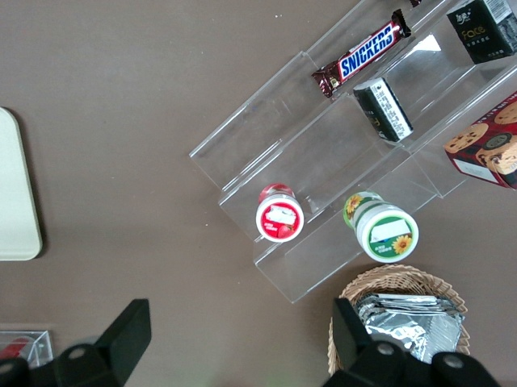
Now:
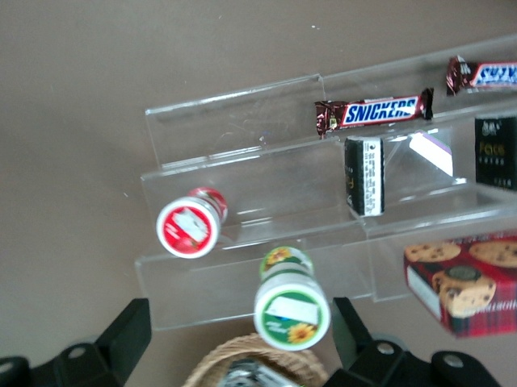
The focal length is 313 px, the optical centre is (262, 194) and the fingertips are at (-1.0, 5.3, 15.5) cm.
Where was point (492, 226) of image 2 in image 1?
[504, 92]
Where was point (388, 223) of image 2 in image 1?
[422, 135]
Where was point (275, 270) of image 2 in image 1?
[359, 213]
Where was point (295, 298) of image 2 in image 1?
[385, 222]
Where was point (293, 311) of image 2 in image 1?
[389, 231]
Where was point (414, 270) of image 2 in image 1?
[460, 158]
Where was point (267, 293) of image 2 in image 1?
[364, 230]
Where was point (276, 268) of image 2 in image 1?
[358, 211]
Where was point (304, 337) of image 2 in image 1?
[405, 245]
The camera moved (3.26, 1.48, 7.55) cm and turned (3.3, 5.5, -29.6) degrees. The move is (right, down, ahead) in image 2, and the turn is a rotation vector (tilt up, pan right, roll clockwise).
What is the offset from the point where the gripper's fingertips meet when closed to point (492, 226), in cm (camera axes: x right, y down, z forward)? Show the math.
Match in image 1: (504, 92)
Lens distortion: small
Without the rotation = (504, 92) rotated by (-3.3, -5.5, 29.6) degrees = (472, 232)
Disparity in x = 472 - 492 = -20 px
Pixels from centre = 472 - 262 = 210 px
Depth = (focal length * move right - pixels from centre * move ahead) / disparity = (313 * 3.26 - 210 * 7.55) / (-20) = (1020.38 - 1585.5) / (-20) = -565.12 / (-20) = 28.3 cm
Right of the camera ~ 21.2 cm
Down from the camera ~ 3.1 cm
From the fingertips = (right, down, depth) - fingertips = (21.2, 3.1, 28.3) - (-1.0, 5.3, 15.5) = (22.2, -2.2, 12.8) cm
Would the fingertips close on that exact spot? no
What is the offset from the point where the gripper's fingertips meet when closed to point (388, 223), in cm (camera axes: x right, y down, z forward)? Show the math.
Match in image 1: (422, 135)
Lens distortion: small
Without the rotation = (422, 135) rotated by (-3.3, -5.5, 29.6) degrees = (390, 230)
Disparity in y = 230 - 223 = 7 px, too small to triangulate
Estimated depth ~ 31.1 cm
Right of the camera ~ 12.7 cm
Down from the camera ~ 3.0 cm
From the fingertips = (right, down, depth) - fingertips = (12.7, 3.0, 31.1) - (-1.0, 5.3, 15.5) = (13.7, -2.3, 15.6) cm
Would the fingertips close on that exact spot? no
